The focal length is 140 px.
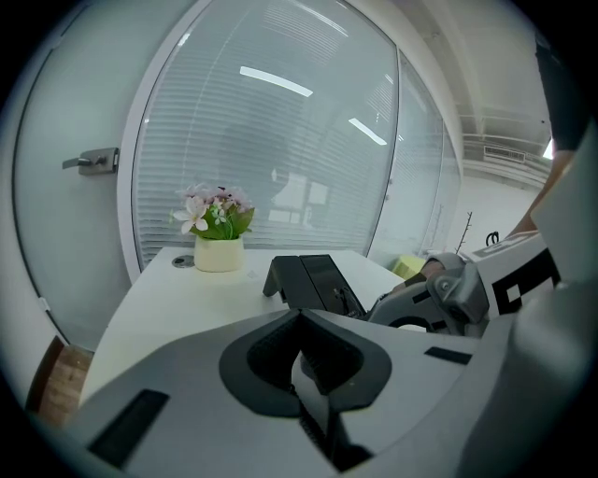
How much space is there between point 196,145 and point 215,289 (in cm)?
39.4

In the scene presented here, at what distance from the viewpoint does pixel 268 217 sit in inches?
18.74

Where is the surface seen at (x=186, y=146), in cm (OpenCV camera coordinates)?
(-31.5, -26.7, 29.0)

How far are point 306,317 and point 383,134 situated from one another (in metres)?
0.88

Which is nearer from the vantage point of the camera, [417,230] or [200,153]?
[200,153]

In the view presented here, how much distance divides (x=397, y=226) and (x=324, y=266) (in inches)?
34.61

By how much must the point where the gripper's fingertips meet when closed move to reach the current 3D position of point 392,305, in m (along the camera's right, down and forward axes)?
(0.083, 0.009, 0.003)

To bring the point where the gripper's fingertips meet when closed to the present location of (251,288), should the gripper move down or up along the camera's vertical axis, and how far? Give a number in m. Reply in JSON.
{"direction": "down", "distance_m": 0.048}

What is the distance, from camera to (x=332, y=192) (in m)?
0.55

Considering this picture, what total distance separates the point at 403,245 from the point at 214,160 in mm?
1274

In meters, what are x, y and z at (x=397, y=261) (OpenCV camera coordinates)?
(0.736, 0.158, 0.912)

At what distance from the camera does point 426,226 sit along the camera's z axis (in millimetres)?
1140

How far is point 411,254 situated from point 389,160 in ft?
3.13

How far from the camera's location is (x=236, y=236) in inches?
13.24

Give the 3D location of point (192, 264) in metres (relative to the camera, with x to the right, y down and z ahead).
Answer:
(-0.259, 0.059, 0.296)

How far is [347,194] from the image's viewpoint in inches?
23.06

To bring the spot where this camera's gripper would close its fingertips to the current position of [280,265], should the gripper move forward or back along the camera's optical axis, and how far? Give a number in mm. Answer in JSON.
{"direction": "forward", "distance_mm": 101}

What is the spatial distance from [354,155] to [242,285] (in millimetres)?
643

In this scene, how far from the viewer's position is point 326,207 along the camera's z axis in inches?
22.17

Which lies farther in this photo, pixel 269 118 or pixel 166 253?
pixel 269 118

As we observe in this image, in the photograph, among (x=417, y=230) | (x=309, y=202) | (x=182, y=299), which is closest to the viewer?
(x=182, y=299)

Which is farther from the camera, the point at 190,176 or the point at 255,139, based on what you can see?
the point at 255,139

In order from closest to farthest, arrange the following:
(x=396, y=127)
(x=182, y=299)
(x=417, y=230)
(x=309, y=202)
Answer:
(x=182, y=299)
(x=309, y=202)
(x=396, y=127)
(x=417, y=230)

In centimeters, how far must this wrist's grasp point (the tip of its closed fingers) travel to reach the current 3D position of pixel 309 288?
9.2

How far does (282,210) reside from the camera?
0.49 meters

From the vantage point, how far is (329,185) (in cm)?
53.3

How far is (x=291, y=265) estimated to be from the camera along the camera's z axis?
21.8cm
